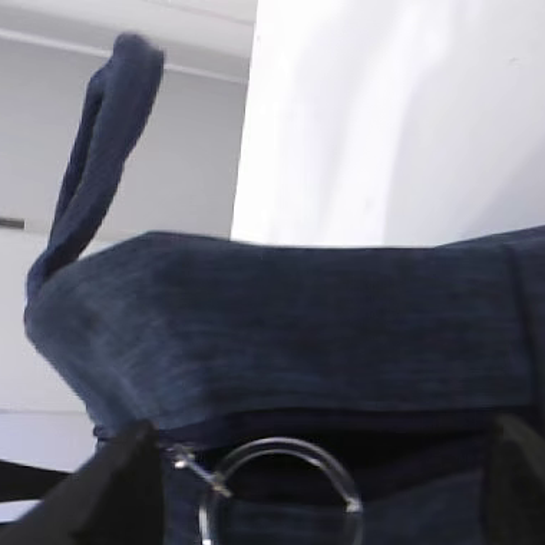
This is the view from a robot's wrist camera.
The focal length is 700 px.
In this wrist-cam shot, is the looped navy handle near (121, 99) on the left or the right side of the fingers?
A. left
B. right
A. left
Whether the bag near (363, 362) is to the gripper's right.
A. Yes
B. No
A. Yes
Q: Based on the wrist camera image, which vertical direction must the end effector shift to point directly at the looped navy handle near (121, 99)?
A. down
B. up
B. up
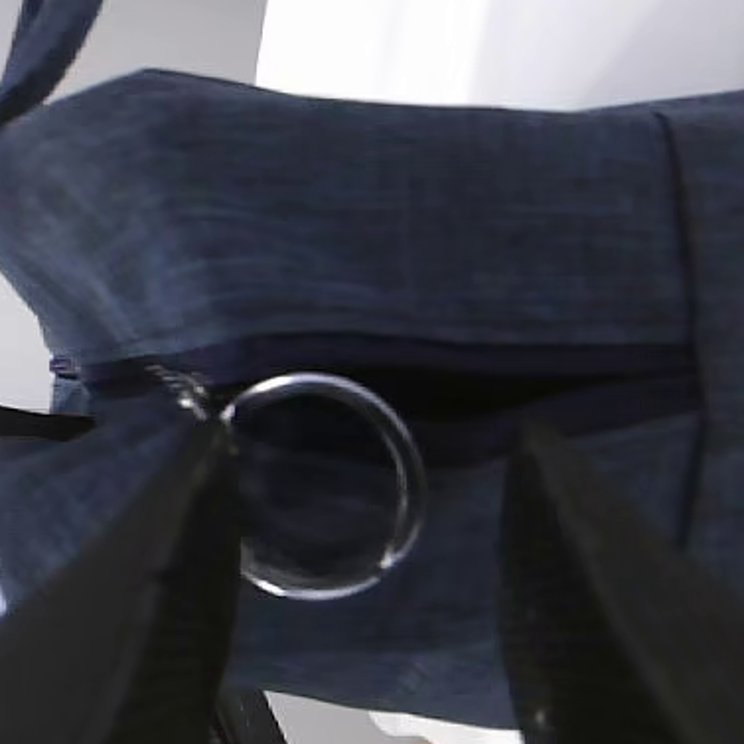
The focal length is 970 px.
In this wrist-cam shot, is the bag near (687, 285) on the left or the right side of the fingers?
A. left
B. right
B. right
